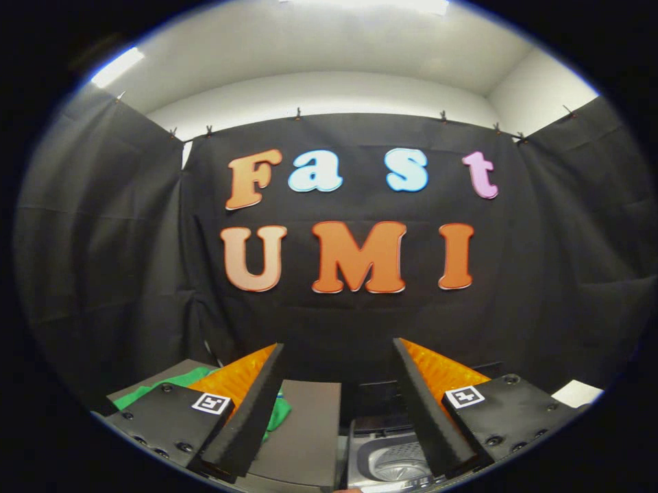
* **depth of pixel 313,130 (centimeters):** 103.8
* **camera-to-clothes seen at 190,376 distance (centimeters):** 34.7
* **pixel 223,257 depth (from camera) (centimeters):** 102.5
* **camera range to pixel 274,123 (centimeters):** 107.7
